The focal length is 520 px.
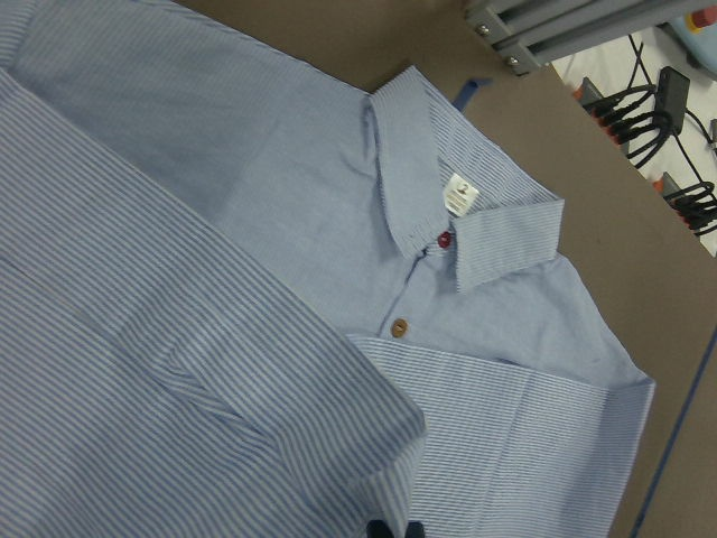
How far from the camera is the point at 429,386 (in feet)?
1.190

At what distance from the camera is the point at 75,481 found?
0.763 feet

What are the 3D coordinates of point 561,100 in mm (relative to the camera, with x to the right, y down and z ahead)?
(160, -136, 412)

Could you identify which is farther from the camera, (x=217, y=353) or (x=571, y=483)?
(x=571, y=483)

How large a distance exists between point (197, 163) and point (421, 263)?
15.8 cm

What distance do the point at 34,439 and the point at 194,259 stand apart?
107mm

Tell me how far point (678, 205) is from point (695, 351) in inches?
7.03

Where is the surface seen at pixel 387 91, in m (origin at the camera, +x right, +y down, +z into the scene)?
(0.018, -0.114, 0.330)

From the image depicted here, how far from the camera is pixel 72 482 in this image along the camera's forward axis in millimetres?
232

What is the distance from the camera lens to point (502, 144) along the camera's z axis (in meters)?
0.388

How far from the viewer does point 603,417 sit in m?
0.455

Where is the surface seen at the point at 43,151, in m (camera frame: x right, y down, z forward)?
(-0.141, -0.054, 0.232)

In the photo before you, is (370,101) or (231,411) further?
(370,101)

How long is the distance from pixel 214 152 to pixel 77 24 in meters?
0.087

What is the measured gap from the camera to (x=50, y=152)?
0.232 m

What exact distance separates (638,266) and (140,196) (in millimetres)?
430

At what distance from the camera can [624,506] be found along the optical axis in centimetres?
49.3

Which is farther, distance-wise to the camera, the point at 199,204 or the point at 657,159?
the point at 657,159

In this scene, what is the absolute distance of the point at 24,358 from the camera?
0.231 meters

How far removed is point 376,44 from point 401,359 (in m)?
0.205

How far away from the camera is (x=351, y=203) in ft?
1.076

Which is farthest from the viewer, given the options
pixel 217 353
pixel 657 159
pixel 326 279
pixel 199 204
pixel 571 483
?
pixel 657 159

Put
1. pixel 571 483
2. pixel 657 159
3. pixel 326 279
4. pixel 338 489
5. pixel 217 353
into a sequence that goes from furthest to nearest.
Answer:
1. pixel 657 159
2. pixel 571 483
3. pixel 326 279
4. pixel 217 353
5. pixel 338 489
